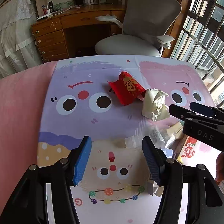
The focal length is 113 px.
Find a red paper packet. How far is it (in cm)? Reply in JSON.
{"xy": [127, 91], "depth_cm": 31.5}
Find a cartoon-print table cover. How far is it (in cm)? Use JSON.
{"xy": [67, 132], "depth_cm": 27.2}
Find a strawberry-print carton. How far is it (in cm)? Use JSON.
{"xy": [190, 149], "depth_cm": 22.7}
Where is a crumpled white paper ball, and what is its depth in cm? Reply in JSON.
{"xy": [155, 105], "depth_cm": 23.7}
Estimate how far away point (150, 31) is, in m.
0.741
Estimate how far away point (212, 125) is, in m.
0.091
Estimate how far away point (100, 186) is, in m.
0.216
